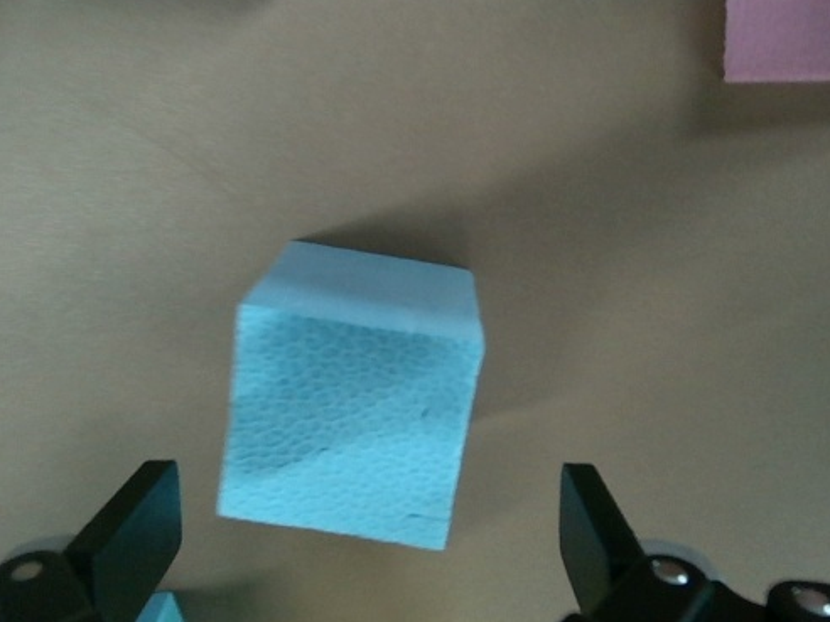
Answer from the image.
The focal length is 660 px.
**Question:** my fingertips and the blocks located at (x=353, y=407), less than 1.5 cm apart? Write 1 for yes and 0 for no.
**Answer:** 0

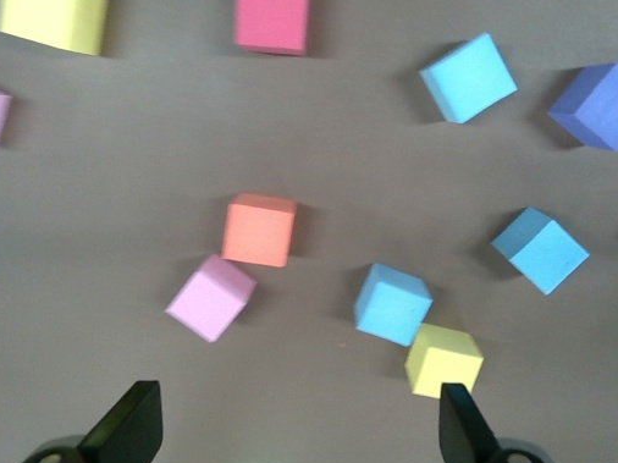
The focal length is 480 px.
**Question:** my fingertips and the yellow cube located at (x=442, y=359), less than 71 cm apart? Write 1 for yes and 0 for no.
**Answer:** 1

